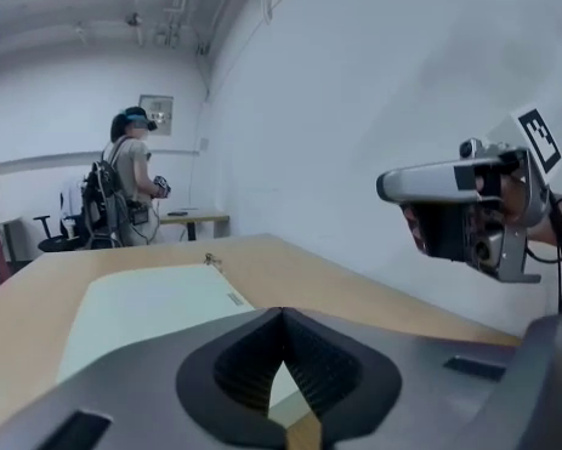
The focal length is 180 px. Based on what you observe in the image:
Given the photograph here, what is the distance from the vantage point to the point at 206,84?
218.2cm

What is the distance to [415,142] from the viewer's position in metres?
0.364

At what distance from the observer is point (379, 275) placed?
47.3cm

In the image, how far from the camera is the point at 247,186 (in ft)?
4.022

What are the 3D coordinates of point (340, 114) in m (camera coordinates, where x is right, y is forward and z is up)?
(0.198, 0.536, 0.366)

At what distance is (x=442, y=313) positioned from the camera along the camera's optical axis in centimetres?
30.5

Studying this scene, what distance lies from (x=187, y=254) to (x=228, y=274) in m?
0.238

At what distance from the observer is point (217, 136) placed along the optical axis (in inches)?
71.96

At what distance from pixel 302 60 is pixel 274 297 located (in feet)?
3.045

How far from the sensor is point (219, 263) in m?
0.549

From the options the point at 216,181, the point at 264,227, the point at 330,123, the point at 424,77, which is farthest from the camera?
the point at 216,181

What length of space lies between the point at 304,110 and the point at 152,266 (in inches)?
31.83

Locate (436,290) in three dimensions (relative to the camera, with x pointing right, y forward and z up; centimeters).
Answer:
(36.0, 34.0, -15.5)

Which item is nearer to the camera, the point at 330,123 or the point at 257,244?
the point at 330,123

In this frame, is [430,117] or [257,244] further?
[257,244]

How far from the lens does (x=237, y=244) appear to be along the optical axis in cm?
76.0

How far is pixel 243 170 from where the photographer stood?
1.261m

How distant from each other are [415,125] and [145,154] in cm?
134.9

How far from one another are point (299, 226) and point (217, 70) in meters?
2.377

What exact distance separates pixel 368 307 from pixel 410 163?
0.358 m

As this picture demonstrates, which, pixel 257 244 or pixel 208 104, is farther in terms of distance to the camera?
pixel 208 104

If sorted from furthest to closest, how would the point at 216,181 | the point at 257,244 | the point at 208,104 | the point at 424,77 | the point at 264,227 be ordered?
the point at 208,104 → the point at 216,181 → the point at 264,227 → the point at 257,244 → the point at 424,77

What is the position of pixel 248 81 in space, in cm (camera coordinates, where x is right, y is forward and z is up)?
(-23.6, 109.8, 102.7)
